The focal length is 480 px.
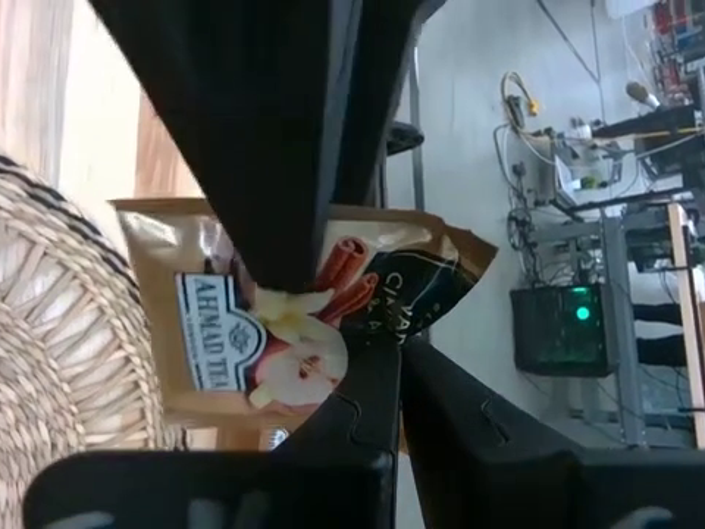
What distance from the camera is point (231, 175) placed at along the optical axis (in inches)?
3.05

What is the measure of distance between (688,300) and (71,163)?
109.21 inches

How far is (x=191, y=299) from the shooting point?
0.107m

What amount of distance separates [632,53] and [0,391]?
5.557 m

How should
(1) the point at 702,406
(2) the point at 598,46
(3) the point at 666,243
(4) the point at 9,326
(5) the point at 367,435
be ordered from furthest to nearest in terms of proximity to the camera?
(2) the point at 598,46, (3) the point at 666,243, (1) the point at 702,406, (4) the point at 9,326, (5) the point at 367,435

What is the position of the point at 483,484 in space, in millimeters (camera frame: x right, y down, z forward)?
(15, 26, 55)

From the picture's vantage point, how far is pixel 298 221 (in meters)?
0.085

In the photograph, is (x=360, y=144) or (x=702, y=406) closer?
(x=360, y=144)

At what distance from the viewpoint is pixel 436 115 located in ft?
7.793

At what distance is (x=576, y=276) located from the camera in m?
2.759

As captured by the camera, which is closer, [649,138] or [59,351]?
[59,351]

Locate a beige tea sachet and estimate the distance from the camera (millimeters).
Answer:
(226, 353), 114 millimeters

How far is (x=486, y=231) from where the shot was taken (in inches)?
102.26

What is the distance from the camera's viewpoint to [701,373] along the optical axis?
229.7 centimetres

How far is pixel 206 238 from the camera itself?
4.03 inches

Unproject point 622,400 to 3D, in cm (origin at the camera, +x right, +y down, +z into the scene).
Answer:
(142.6, 71.9, 251.3)

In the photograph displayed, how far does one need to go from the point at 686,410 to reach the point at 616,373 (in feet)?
1.233

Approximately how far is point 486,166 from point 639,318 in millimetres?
1197
